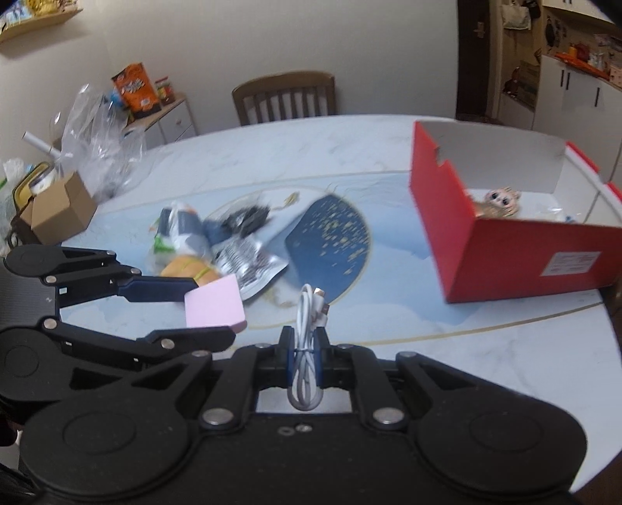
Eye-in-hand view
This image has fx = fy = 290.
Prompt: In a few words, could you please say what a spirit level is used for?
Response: Checking whether a surface is level

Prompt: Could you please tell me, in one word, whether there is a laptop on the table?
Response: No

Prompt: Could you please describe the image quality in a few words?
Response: Slightly soft and a little hazy

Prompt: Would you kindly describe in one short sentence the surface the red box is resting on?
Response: It is on a white and blue marble-patterned table.

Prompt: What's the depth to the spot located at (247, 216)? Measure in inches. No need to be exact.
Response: Approx. 14in

